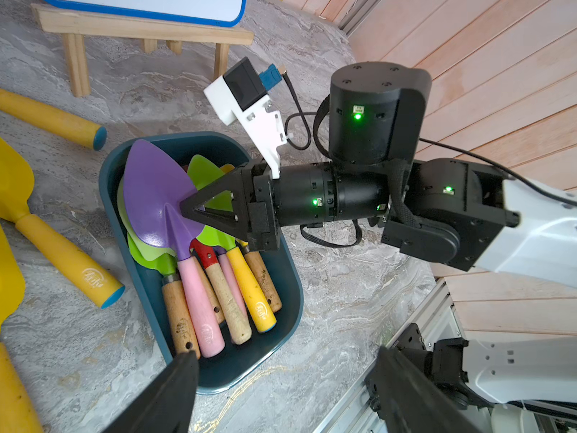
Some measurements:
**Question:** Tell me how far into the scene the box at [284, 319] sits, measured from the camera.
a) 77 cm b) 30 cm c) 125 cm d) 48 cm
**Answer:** b

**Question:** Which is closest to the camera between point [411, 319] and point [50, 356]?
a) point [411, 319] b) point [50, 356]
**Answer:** b

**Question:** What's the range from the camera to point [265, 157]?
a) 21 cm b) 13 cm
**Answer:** a

